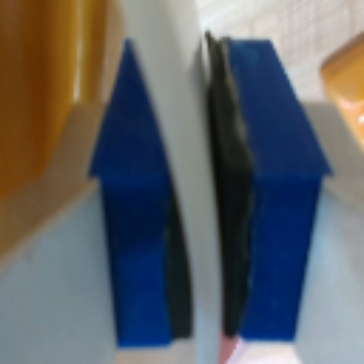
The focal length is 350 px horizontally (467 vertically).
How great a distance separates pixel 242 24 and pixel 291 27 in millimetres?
36

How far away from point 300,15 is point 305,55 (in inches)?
0.89

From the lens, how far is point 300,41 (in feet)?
0.863

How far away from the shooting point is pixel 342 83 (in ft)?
0.846

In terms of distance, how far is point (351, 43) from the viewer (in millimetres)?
262

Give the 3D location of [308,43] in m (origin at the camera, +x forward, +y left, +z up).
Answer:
(0.264, -0.094, 0.077)

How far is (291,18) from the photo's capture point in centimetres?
25.8

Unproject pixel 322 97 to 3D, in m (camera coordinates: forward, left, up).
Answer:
(0.280, -0.111, 0.049)

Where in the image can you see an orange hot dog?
[43,101]

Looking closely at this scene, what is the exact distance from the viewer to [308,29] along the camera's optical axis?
26.0cm

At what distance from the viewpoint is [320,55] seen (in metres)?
0.267

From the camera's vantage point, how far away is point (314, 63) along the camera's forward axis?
0.884ft

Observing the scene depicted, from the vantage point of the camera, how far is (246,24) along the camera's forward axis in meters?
0.258
